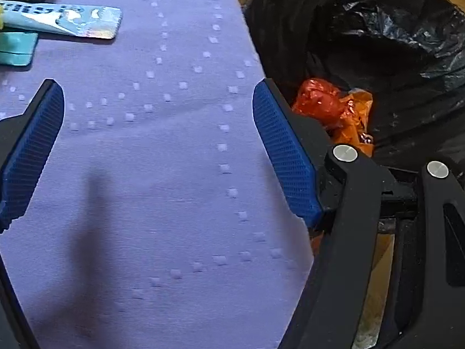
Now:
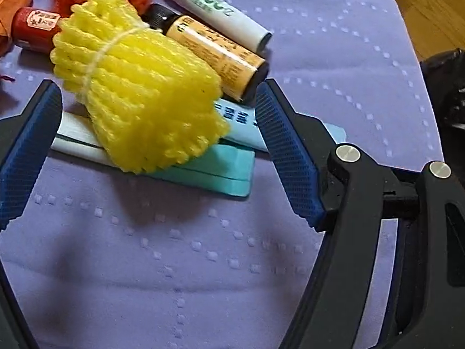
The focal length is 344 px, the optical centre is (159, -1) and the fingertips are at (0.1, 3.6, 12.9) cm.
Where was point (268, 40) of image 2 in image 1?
out of view
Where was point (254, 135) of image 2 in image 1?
[38, 21]
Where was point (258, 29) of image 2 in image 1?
out of view
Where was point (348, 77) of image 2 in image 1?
out of view
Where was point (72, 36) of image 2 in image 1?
out of view
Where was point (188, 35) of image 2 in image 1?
out of view
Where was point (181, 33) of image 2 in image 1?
out of view
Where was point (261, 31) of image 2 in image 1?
out of view
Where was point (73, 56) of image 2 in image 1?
out of view
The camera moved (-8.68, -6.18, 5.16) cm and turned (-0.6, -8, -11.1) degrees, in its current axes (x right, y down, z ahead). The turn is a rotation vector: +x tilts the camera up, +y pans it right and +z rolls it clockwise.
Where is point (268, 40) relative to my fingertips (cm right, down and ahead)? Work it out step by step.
Match in image 1: out of view, so can't triangulate
Depth by eye: about 17.5 cm
Right of the camera: about 5.7 cm
Down from the camera: about 2.2 cm
Offset = (right, down, depth) - fingertips = (5.7, 2.2, 17.5) - (0.1, 3.6, 12.9) = (5.6, -1.4, 4.6) cm
Would closing now pinch that exact spot? no
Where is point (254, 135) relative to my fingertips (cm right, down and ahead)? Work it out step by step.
Match in image 1: (38, 21)
Lens distortion: too large to triangulate
Depth by eye: about 13.9 cm
Right of the camera: about 4.2 cm
Down from the camera: about 6.0 cm
Offset = (right, down, depth) - fingertips = (4.2, 6.0, 13.9) - (0.1, 3.6, 12.9) = (4.1, 2.4, 1.0) cm
Would closing now pinch that exact spot? no
